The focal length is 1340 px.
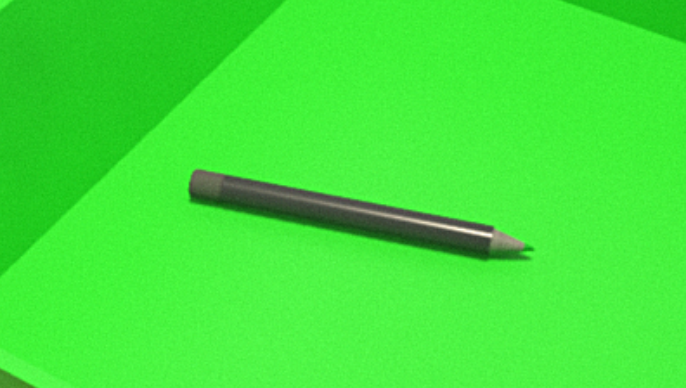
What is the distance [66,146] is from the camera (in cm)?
55.2

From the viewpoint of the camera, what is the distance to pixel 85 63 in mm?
541

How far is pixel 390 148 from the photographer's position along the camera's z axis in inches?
23.89

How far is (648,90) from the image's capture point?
64.1 centimetres

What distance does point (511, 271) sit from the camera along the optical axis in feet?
1.821

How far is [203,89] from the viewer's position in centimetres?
63.2
